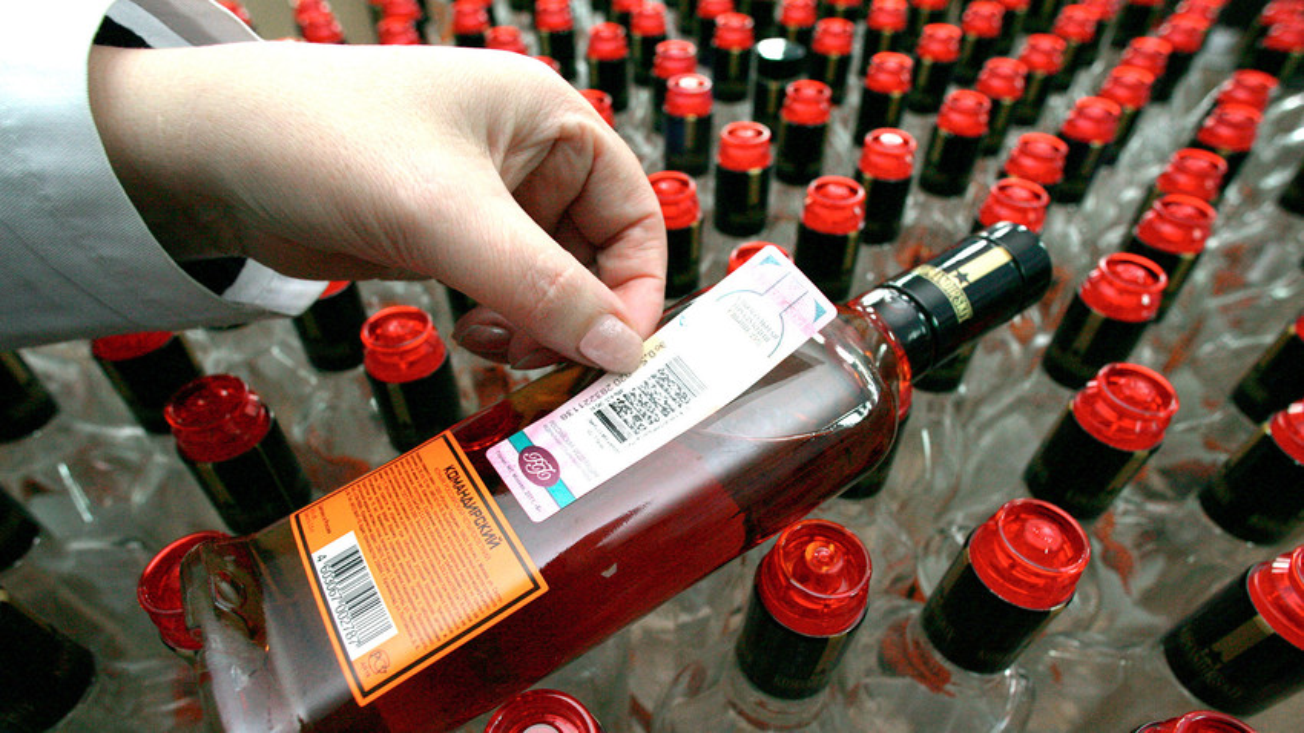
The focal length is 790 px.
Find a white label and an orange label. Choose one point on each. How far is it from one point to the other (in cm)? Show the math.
White label: at (666, 385), depth: about 20.1 cm
Orange label: at (410, 565), depth: about 18.4 cm
Offset in the image plane: about 7.3 cm
Depth offset = 20.1 - 18.4 = 1.7 cm
Distance = sqrt(offset in the image plane^2 + depth offset^2) = sqrt(7.3^2 + 1.7^2) = 7.5 cm
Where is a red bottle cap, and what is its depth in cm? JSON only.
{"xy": [1030, 554], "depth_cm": 19.8}
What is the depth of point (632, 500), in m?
0.197
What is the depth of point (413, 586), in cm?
18.2
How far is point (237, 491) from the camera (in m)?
0.246
